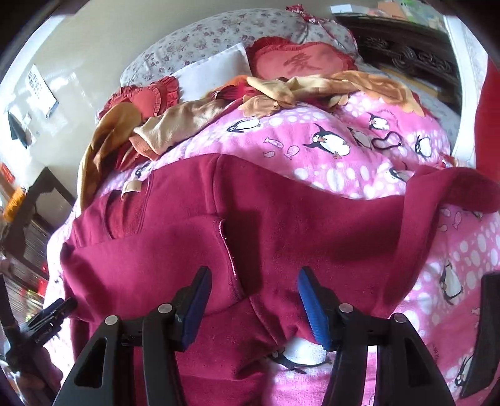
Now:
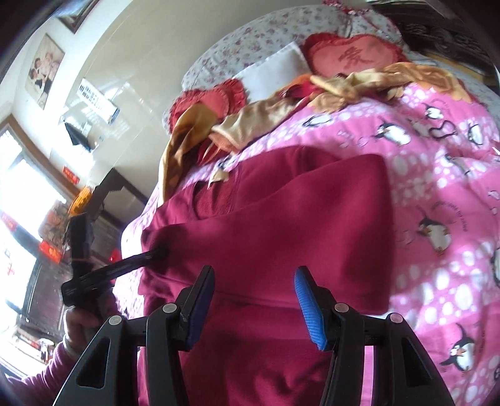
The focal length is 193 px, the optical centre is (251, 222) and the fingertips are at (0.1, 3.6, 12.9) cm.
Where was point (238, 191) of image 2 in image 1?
[148, 205]
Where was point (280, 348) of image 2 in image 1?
[202, 385]
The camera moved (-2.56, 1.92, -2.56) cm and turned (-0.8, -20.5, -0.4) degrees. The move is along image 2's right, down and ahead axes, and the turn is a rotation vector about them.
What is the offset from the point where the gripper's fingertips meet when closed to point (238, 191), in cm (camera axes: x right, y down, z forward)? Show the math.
Same point in image 1: (148, 205)
Lens distortion: too large to triangulate
Depth ≈ 26.3 cm
Right of the camera = (x − centre x) × depth / focal length = (238 − 251) × 26.3 / 193 = -1.8 cm
Down from the camera = (y − centre y) × depth / focal length = (191 − 222) × 26.3 / 193 = -4.2 cm
Offset = (right, down, depth) − fingertips = (-1.8, -4.2, 26.3) − (0.1, 3.6, 12.9) = (-1.9, -7.8, 13.4) cm
Between the fingers? no
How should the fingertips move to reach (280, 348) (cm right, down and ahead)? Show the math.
Same point in image 1: (202, 385)
Lens distortion: too large to triangulate
Depth ≈ 15.1 cm
Right of the camera ≈ 2.6 cm
Down from the camera ≈ 11.8 cm
Offset = (right, down, depth) − fingertips = (2.6, 11.8, 15.1) − (0.1, 3.6, 12.9) = (2.5, 8.2, 2.2) cm
Between the fingers? no
